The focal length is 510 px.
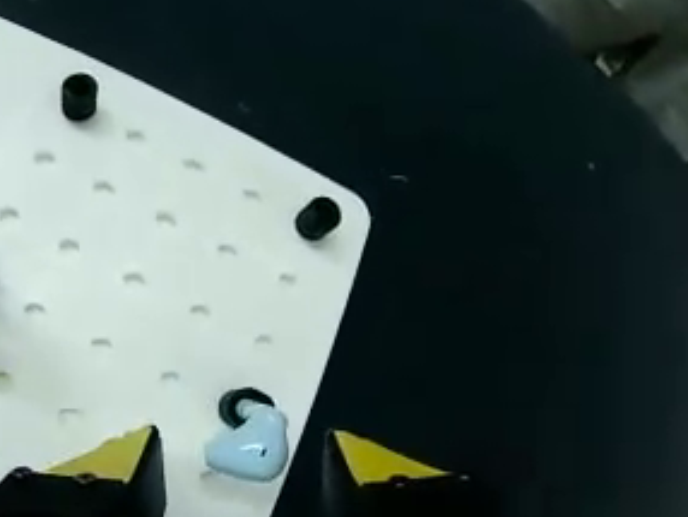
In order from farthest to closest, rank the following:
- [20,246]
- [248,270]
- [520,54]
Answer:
[520,54] → [248,270] → [20,246]

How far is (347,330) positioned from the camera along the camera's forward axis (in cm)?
16.4

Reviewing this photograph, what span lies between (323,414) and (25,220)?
0.10 m

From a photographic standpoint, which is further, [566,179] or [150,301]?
[566,179]

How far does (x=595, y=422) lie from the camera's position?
0.22m

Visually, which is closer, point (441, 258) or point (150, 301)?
point (150, 301)

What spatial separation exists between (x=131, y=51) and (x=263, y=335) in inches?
4.28

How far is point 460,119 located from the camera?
226 millimetres

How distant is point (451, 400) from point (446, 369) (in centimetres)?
1.2

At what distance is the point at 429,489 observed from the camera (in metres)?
0.09

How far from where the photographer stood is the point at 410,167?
20.0cm

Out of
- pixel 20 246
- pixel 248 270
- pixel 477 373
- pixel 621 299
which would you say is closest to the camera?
pixel 20 246

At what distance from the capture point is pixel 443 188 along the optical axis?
0.21m

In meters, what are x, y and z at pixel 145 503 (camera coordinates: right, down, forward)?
(-0.034, 0.045, 0.080)

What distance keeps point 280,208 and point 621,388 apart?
20.4cm

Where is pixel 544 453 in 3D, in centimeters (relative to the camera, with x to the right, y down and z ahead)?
(8.8, 8.1, 19.3)

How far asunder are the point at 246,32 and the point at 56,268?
0.393 feet

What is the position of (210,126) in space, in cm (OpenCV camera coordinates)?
(-4.1, -4.2, 15.1)

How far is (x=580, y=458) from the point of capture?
0.672 feet

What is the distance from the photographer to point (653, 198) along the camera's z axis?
31.5 cm

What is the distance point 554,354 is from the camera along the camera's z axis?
0.21 meters

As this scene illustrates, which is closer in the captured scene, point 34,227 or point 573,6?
point 34,227

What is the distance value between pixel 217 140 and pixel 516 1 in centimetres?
26.4
